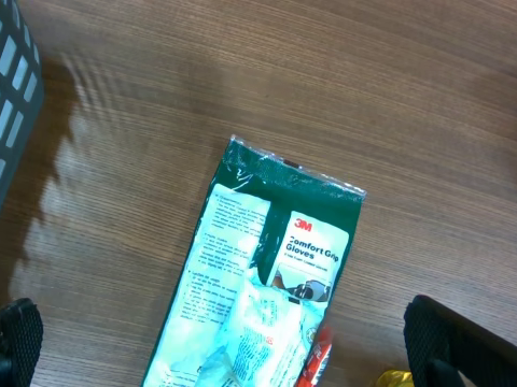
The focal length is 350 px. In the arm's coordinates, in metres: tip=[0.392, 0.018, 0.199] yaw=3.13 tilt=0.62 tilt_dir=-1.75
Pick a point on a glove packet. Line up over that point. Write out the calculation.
Glove packet: pixel (309, 243)
Spot straight below the gripper: (193, 269)
Offset right in the image ≈ 0.100 m
Offset up in the image ≈ 0.023 m
Image right, in the arm's axes = (cos(yaw), sin(yaw)) = (cos(3.13), sin(3.13)) = (-1.000, 0.012)
Image up, in the arm's axes = (-sin(yaw), cos(yaw)) = (-0.012, -1.000)
Move = offset right * image right + offset up * image up = 0.100 * (-1.000, 0.012) + 0.023 * (-0.012, -1.000) = (-0.100, -0.022) m
Goal = tip + move = (0.392, 0.018) + (-0.100, -0.022) = (0.292, -0.004) m
Length of the move = sqrt((-0.100)^2 + (-0.022)^2) = 0.102 m
Lined up before the move (within 0.02 m)? 0.102 >= 0.02, so no
